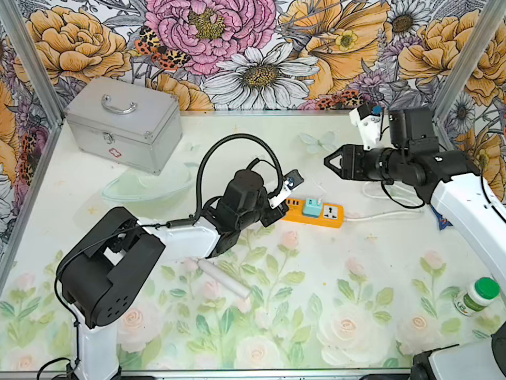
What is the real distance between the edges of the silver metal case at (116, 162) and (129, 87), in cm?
20.6
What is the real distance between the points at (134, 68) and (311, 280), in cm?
74.2
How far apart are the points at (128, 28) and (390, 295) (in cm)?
90.2
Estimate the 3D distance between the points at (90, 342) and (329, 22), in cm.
88.7
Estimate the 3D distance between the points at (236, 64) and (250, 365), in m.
0.752
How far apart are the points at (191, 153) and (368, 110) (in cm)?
55.4
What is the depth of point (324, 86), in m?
1.205
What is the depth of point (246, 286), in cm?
89.3
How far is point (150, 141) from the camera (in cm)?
98.9
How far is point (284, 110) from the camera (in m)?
1.278
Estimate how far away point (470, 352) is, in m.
0.562
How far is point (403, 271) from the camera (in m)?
0.922
